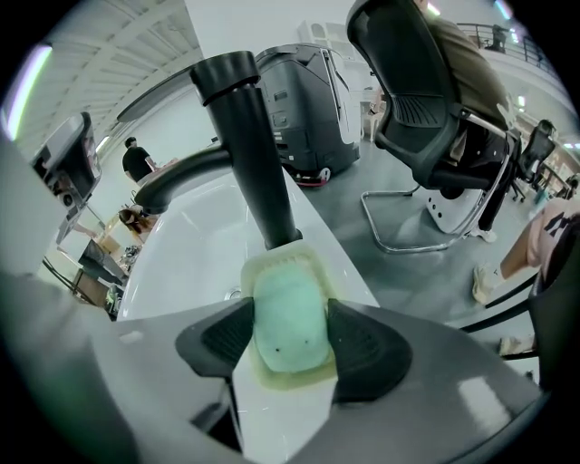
> depth from camera for pixel column 215, row 153
Write numbers in words.
nine centimetres
> When you look at this picture and think about how far things are from the camera, which would you say is nearer, pixel column 404, row 291 or pixel column 307, row 114?
pixel column 404, row 291
> In this picture, how far from the camera is pixel column 331, row 177? Write numbers in words.
one hundred twelve centimetres
